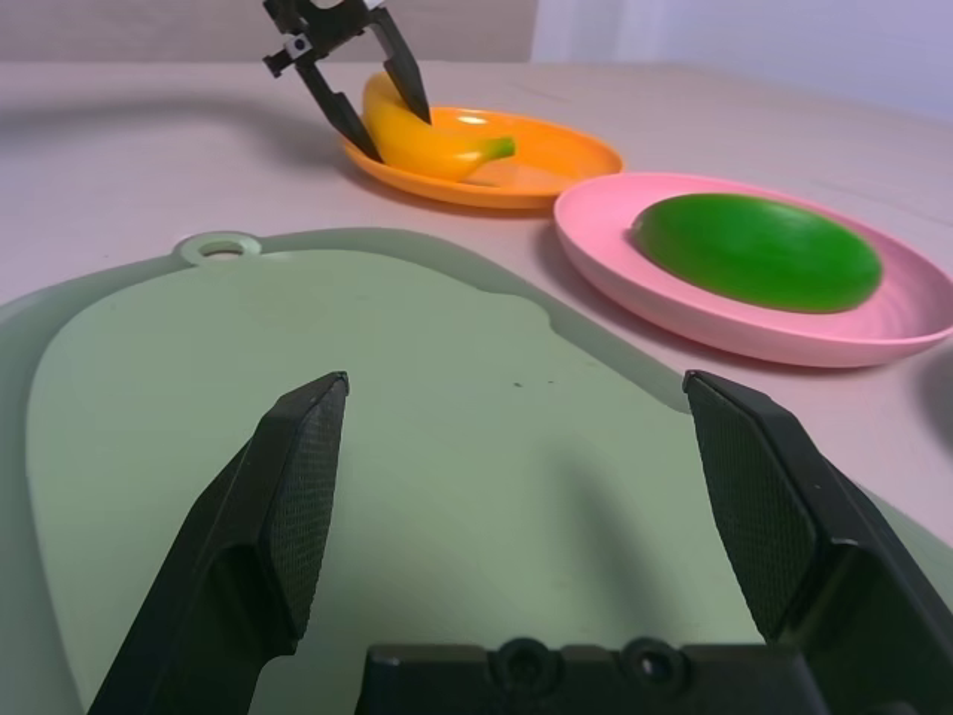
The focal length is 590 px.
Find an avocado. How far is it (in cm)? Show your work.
Pixel: (749, 249)
Endpoints: (746, 301), (768, 200)
Span in the image = √((768 − 746)² + (301 − 200)²) = 103 px
Actual span ≈ 5.0 cm
Distance from the camera = focal length × actual span / span in the image = 590 × 5.0 / 103 = 28.6 cm
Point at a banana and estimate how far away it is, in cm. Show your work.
Pixel: (411, 145)
Endpoints: (364, 106), (479, 167)
Span in the image = √((479 − 364)² + (167 − 106)²) = 130 px
Actual span ≈ 8.7 cm
Distance from the camera = focal length × actual span / span in the image = 590 × 8.7 / 130 = 39.5 cm
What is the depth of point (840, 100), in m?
0.784
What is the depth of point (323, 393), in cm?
11.3
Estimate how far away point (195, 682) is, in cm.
6.9
